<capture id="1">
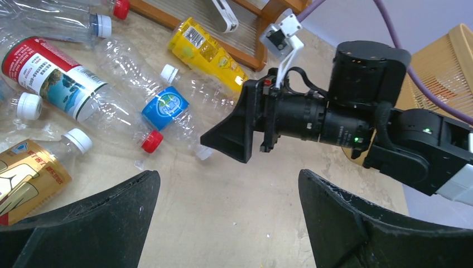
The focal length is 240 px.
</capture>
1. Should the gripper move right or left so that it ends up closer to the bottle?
Left
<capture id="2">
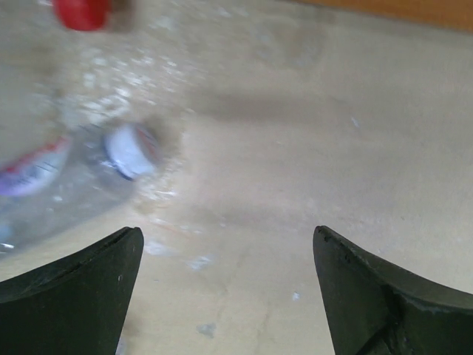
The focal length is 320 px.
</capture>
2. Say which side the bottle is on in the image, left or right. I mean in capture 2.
Left
